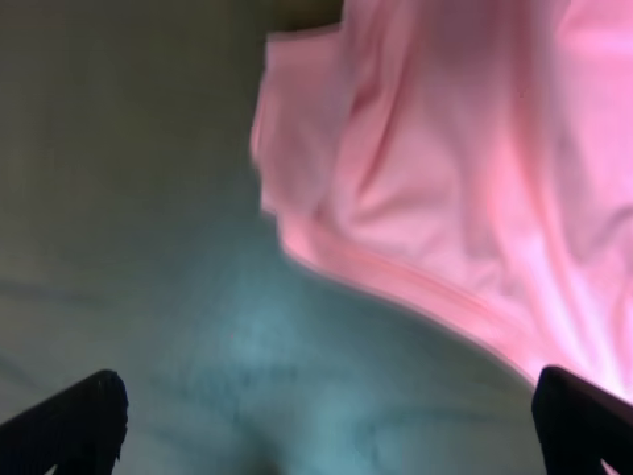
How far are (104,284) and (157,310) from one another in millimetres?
34

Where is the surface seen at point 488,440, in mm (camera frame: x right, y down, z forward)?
(102, 120, 250)

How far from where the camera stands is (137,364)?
255 mm

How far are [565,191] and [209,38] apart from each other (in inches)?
8.20

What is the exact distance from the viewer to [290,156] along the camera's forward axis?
0.767 feet

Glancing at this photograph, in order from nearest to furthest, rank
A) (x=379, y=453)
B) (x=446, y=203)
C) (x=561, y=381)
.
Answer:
(x=561, y=381) → (x=446, y=203) → (x=379, y=453)

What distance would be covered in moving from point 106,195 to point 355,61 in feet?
0.513

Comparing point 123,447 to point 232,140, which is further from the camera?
point 123,447

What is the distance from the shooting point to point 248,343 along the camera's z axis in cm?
25.0

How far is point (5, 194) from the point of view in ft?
0.804

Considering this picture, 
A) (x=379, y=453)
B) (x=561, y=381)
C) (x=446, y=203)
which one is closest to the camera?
(x=561, y=381)

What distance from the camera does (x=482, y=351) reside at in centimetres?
24.3

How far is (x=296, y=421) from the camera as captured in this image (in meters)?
0.255

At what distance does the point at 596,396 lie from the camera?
2.82 inches

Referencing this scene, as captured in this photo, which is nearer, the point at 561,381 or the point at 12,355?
the point at 561,381

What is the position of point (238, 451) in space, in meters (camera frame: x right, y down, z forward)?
(-0.048, 0.131, 0.260)

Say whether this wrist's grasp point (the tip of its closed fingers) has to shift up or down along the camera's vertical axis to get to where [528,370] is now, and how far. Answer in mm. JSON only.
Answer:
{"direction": "down", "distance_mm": 42}

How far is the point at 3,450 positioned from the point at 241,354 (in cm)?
19.3

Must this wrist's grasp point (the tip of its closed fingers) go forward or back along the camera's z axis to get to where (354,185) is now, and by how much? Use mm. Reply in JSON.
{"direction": "forward", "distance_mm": 139}

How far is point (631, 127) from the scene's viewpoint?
0.223 meters

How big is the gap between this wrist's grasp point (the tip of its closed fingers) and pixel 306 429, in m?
0.180

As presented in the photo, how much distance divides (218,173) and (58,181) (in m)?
0.092

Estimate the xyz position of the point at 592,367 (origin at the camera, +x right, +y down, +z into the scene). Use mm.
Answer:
(158, 74, 240)

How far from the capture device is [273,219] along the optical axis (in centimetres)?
23.9

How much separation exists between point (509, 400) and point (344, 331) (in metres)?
0.104

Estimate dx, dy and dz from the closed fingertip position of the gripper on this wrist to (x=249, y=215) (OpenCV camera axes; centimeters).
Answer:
(-3.7, -4.6, 14.4)

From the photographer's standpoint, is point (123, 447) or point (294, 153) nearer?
point (294, 153)
